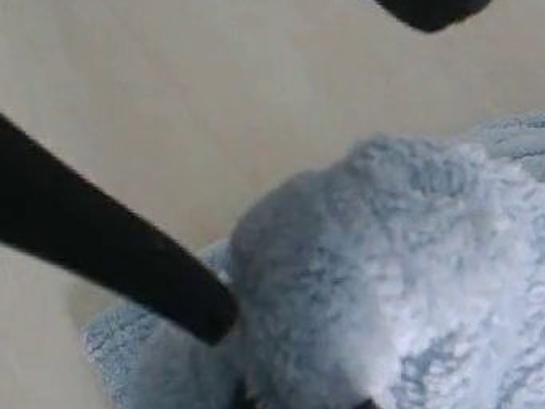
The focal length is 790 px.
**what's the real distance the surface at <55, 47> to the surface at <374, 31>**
163 mm

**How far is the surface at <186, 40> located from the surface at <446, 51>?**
132 mm

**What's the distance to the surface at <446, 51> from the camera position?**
395 mm

